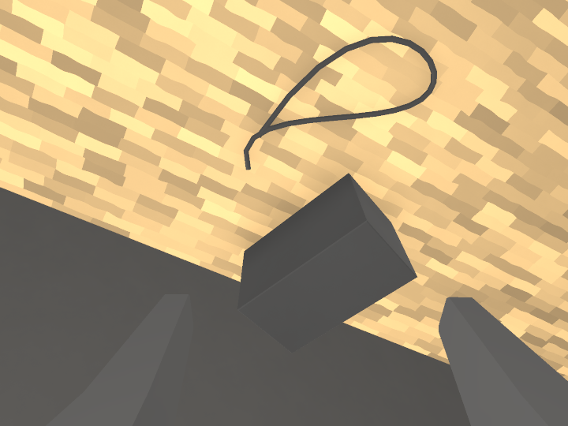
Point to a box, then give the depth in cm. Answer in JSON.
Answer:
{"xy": [322, 267], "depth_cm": 29.7}

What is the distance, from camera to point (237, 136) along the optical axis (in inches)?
13.00

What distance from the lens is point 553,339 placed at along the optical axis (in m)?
0.456

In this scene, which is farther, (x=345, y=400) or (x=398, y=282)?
(x=345, y=400)

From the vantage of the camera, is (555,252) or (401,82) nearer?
(401,82)

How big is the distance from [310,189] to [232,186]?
0.227 ft

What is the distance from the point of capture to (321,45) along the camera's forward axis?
0.973 ft

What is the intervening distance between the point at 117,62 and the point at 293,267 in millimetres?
203

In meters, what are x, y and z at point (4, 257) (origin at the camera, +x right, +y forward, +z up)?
(-0.433, 0.621, -0.069)

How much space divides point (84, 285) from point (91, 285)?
0.012m

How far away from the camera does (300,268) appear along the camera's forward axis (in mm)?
297

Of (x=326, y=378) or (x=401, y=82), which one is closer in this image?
(x=401, y=82)

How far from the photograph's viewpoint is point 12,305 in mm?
566

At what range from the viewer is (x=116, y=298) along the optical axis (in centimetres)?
66.3

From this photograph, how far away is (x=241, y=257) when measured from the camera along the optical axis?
39.2 cm

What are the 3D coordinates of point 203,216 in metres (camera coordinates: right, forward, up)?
(-0.073, 0.368, -0.003)

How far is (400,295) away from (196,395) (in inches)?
14.06

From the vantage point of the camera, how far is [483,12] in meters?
0.287
